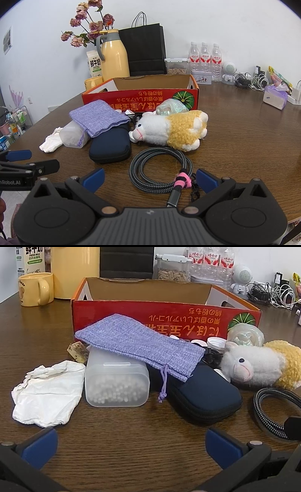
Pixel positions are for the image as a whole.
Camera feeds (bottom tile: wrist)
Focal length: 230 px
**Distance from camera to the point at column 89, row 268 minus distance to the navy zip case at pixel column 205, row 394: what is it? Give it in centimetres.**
~34.2 cm

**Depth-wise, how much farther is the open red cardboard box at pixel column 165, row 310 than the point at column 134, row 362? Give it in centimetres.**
~11.1 cm

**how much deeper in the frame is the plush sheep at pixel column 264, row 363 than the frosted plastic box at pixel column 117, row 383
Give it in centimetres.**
~3.6 cm

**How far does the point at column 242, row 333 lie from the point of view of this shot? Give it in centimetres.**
~32.0 cm

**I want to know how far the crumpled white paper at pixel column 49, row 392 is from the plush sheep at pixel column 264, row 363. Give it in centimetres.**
~25.5 cm

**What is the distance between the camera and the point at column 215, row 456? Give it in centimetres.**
~12.5 cm

